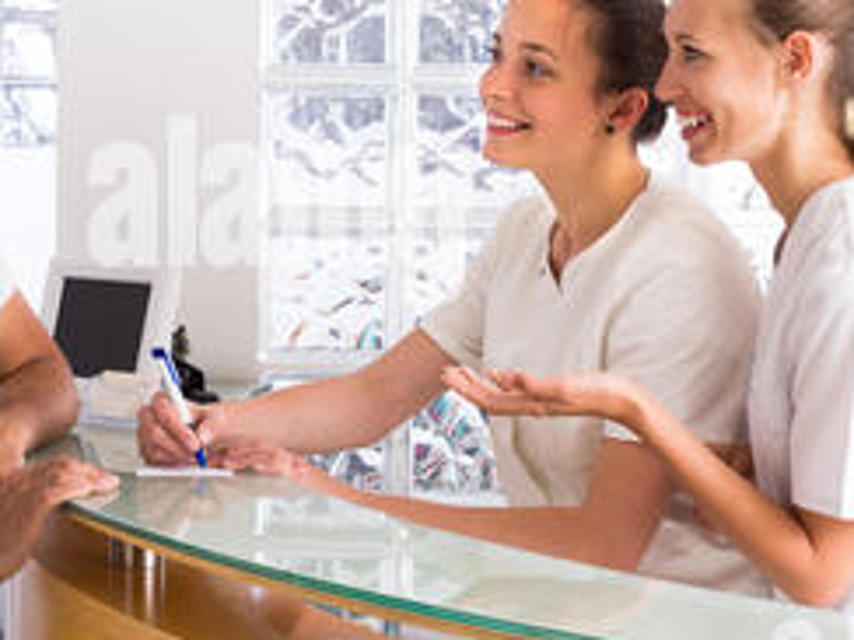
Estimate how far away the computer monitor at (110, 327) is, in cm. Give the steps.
Endpoints: (44, 316), (174, 316)
Actual size ≈ 20.8 cm
Size in the image = 174 − 44 = 130 px
Focal length ≈ 1720 px
Depth = focal length × actual size ÷ size in the image = 1720 × 20.8 ÷ 130 = 275.2 cm
